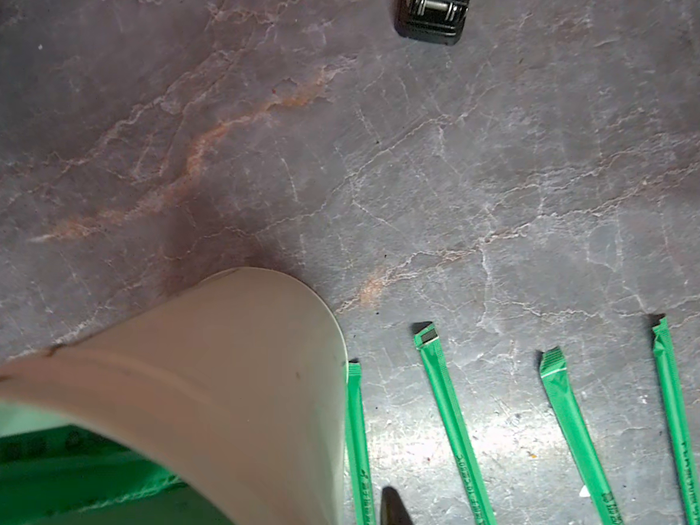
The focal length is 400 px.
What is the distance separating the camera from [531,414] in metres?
0.225

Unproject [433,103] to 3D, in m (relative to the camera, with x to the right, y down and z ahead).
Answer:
(0.041, -0.074, 0.206)

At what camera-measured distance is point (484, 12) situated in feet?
0.662

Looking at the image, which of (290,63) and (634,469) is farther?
(634,469)

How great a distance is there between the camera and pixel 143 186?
0.210 m

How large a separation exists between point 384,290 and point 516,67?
0.404 feet

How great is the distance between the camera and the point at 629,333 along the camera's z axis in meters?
0.220

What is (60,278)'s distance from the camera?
21.5 centimetres

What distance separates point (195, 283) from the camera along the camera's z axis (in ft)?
0.707

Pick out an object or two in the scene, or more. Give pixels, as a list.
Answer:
- storage container (206, 375)

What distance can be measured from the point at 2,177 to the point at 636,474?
1.260ft

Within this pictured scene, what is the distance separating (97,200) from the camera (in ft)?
0.690

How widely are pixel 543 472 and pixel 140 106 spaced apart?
0.952 feet

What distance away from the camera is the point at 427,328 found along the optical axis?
216 millimetres

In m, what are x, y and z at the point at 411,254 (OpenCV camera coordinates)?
(0.032, -0.003, 0.215)

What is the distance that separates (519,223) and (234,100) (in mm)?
159

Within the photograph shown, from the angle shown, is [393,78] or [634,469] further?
[634,469]
